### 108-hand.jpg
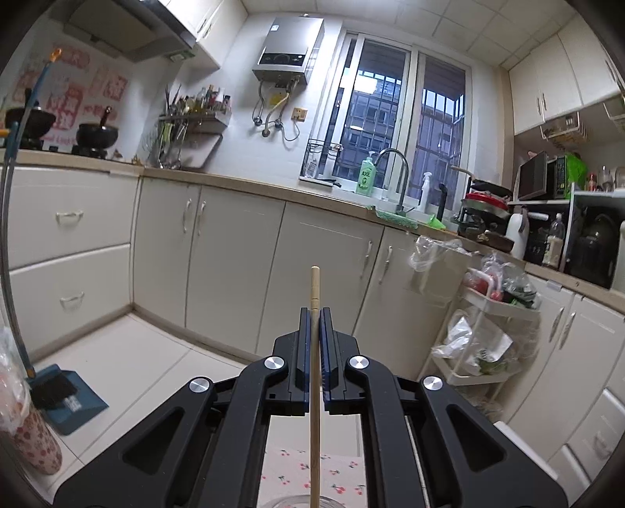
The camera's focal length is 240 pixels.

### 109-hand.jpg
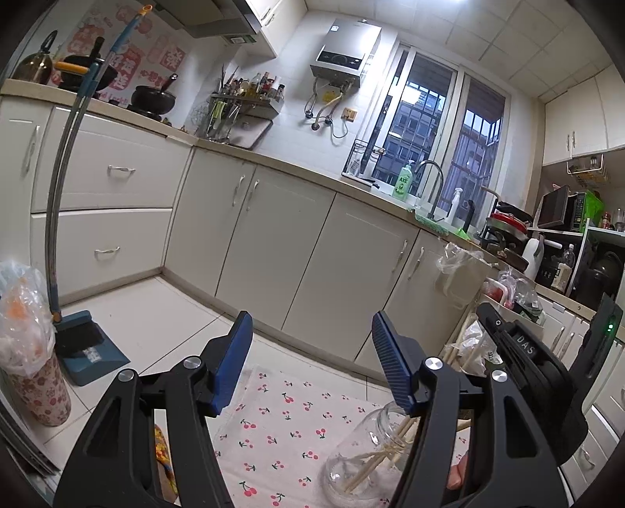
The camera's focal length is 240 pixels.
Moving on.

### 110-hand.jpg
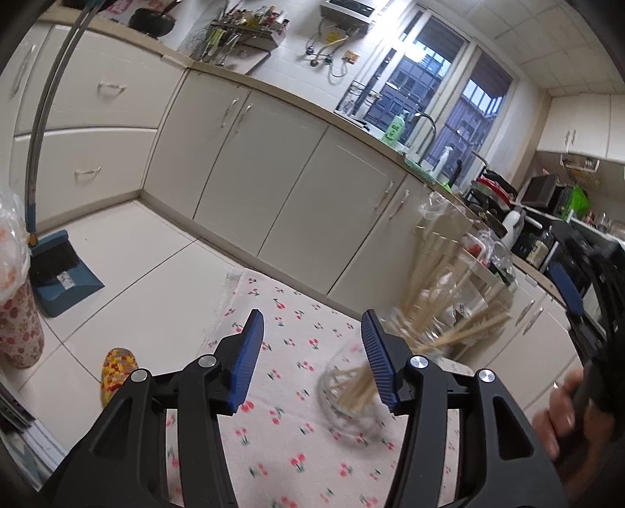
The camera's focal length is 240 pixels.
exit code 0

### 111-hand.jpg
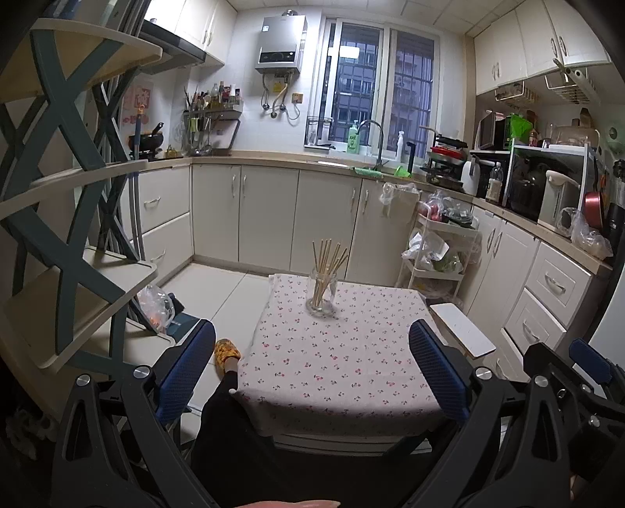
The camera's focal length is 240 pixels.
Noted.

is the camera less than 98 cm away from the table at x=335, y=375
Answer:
yes
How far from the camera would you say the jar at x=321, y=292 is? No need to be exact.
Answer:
around 71 cm
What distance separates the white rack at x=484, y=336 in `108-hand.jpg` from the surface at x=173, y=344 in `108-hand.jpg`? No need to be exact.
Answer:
around 136 cm
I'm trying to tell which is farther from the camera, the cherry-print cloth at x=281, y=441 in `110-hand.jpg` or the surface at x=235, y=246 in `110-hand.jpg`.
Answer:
the surface at x=235, y=246 in `110-hand.jpg`
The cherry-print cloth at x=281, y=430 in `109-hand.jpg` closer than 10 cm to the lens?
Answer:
no
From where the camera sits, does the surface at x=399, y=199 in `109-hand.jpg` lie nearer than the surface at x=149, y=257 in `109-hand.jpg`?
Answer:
no
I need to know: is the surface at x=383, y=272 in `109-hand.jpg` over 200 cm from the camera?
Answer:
no
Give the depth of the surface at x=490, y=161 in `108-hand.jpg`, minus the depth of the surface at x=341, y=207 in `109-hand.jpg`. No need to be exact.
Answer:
27 cm
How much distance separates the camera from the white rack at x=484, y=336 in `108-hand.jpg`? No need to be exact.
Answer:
around 65 cm
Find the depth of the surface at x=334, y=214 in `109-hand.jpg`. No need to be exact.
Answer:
around 101 cm
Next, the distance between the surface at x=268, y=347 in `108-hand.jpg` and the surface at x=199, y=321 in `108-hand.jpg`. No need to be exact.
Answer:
around 36 cm
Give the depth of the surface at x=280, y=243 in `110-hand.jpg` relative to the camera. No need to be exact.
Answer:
around 112 cm
